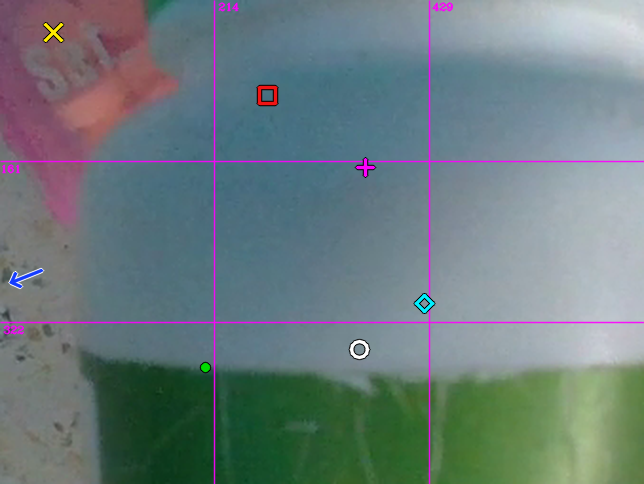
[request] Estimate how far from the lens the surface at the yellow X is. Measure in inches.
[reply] 4 inches
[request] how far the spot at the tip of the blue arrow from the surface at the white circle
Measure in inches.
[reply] 4 inches
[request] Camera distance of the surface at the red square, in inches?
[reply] 2 inches
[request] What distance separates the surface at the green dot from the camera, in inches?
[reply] 2 inches
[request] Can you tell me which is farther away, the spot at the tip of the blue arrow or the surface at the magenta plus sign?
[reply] The spot at the tip of the blue arrow
